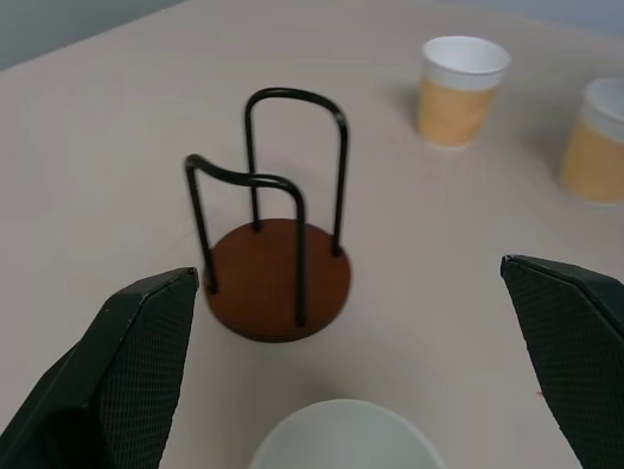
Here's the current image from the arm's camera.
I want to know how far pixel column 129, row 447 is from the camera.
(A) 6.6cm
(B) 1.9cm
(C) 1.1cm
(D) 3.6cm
(A) 6.6cm
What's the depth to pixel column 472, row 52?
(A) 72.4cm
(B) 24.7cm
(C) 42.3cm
(C) 42.3cm
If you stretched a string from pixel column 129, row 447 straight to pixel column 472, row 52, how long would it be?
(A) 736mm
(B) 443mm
(B) 443mm
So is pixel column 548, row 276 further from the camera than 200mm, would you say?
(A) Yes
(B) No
(B) No
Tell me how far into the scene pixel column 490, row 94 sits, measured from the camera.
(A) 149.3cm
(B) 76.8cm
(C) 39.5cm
(C) 39.5cm
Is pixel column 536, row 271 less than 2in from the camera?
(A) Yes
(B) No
(B) No
